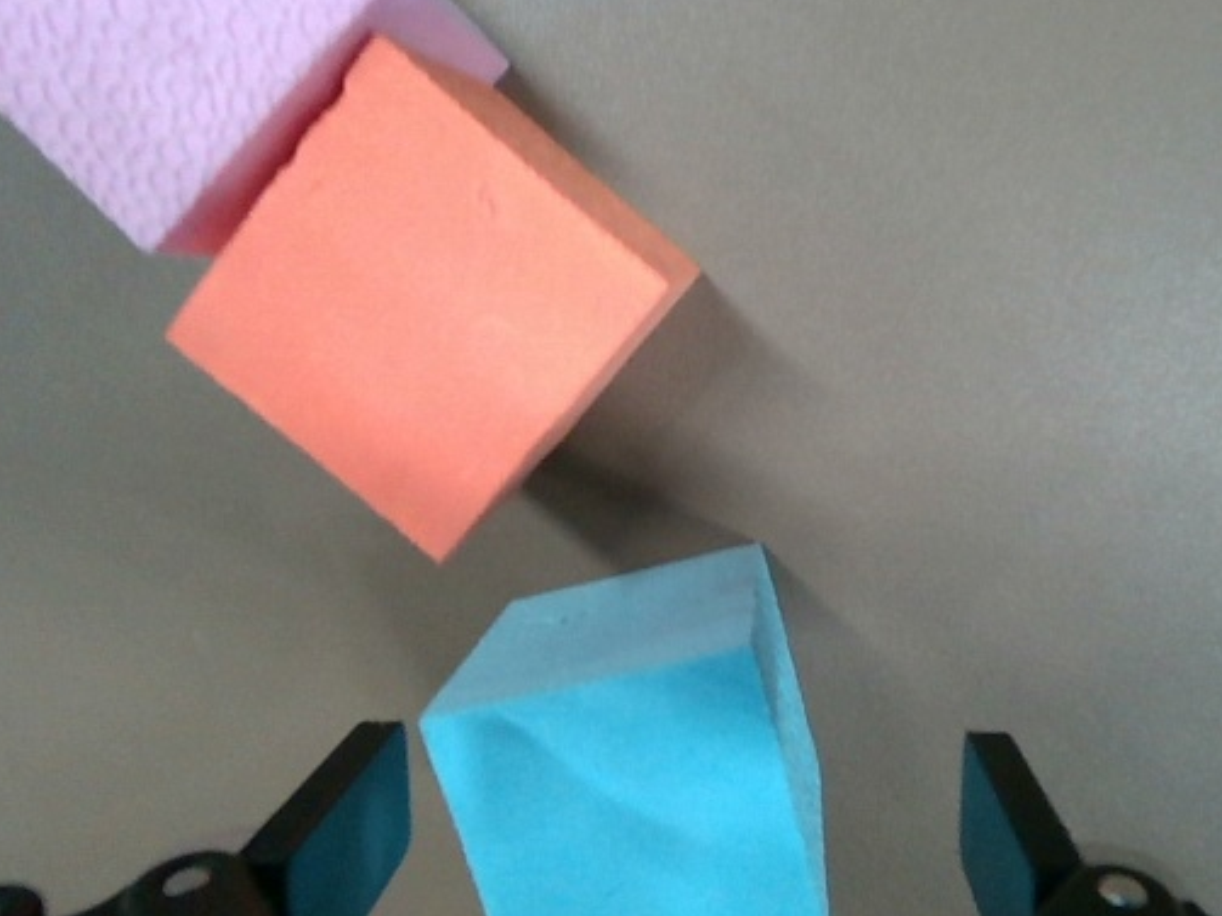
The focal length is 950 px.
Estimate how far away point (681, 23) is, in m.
0.20
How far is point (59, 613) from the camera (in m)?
0.23
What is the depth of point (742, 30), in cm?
19.7
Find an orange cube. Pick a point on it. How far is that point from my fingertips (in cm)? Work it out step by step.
Where the fingertips would meet: pixel (687, 779), depth ~ 16.4 cm
Orange cube: pixel (431, 290), depth ~ 15.1 cm
Forward = object depth - fingertip depth = 15.1 - 16.4 = -1.3 cm
Right of the fingertips ~ -4.0 cm
Down from the fingertips ~ -8.4 cm
Total distance = sqrt(forward**2 + right**2 + down**2) = sqrt((-1.3)**2 + (-4.0)**2 + (-8.4)**2) = 9.4 cm
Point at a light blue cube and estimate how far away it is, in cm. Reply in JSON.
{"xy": [630, 790], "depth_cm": 16.6}
